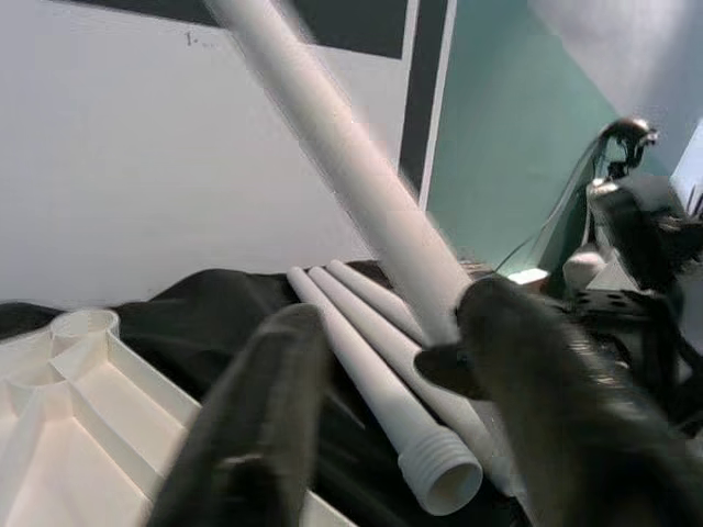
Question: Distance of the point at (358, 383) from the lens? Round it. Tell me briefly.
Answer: Somewhere near 38 cm.

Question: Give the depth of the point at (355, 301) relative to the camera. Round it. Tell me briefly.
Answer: Roughly 50 cm from the viewpoint.

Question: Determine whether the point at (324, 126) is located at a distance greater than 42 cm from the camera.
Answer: no

